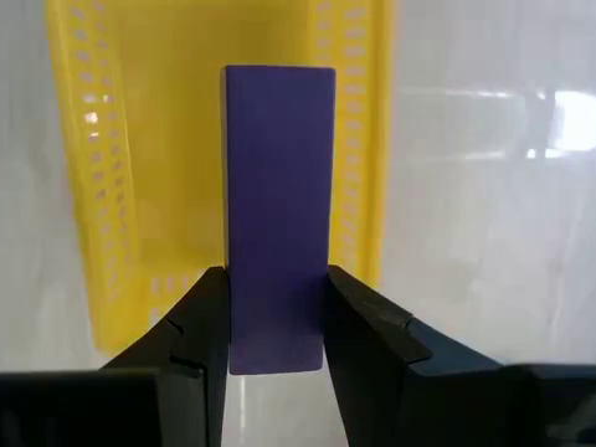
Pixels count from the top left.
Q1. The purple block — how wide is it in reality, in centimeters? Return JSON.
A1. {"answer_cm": 2.3}

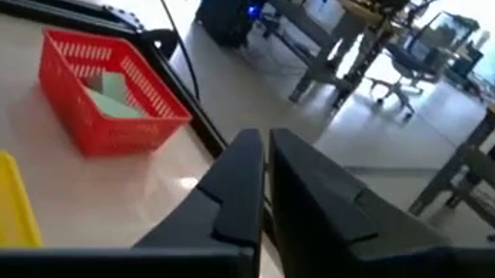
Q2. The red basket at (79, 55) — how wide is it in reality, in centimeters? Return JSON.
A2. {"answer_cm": 16.8}

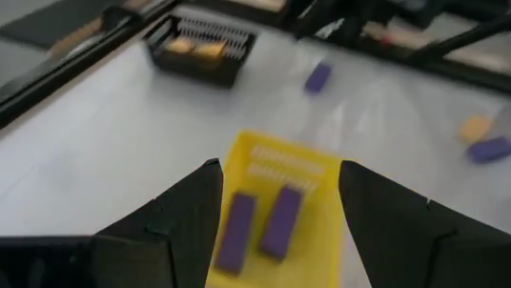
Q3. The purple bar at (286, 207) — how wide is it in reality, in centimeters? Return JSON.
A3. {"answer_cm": 2.6}

